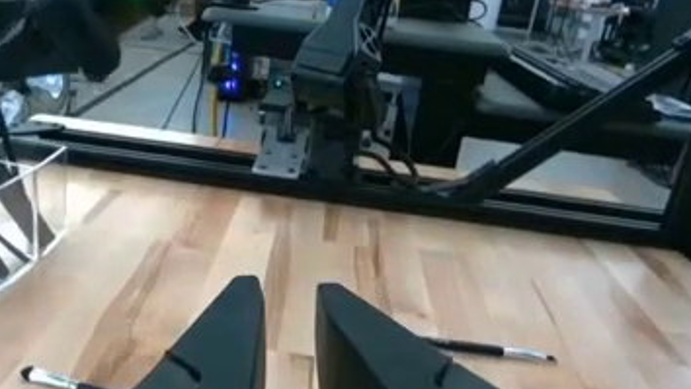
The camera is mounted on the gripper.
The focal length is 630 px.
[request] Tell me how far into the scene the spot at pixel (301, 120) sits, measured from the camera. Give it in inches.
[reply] 27.3
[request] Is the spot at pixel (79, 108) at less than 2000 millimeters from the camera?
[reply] No
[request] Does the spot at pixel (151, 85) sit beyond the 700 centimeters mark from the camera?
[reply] No
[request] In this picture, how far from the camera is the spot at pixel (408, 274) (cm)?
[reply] 55.1
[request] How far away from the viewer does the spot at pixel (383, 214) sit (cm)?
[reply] 66.7
